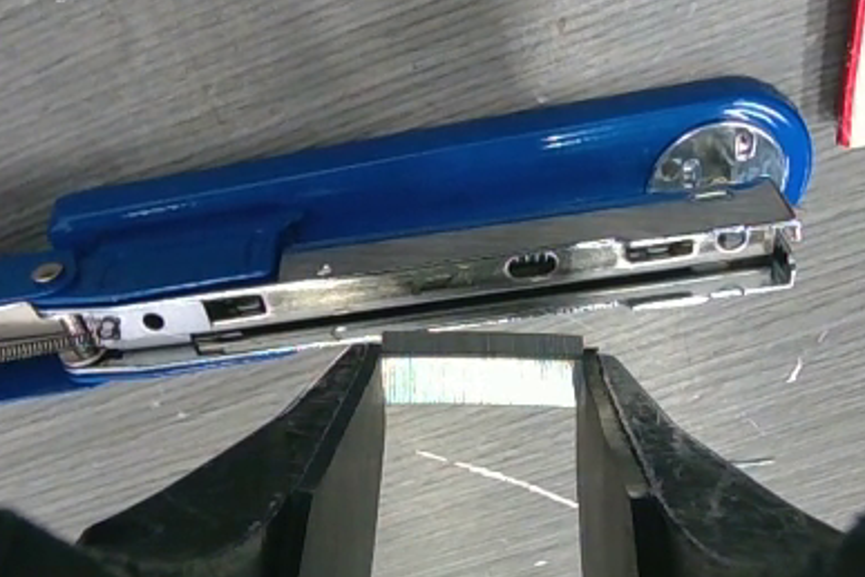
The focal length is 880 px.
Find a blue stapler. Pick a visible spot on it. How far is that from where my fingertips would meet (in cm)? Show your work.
Where the fingertips would meet: pixel (472, 365), depth ≈ 14.9 cm
Blue stapler: pixel (647, 200), depth ≈ 16.7 cm
Ahead = object depth − fingertip depth = 16.7 − 14.9 = 1.8 cm
Right of the fingertips ≈ 3.3 cm
Down from the fingertips ≈ -2.9 cm
Straight-line distance = √(ahead² + right² + down²) = √(1.8² + 3.3² + (-2.9)²) = 4.7 cm
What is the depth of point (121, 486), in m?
0.22
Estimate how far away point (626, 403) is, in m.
0.11
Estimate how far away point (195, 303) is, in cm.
16.0
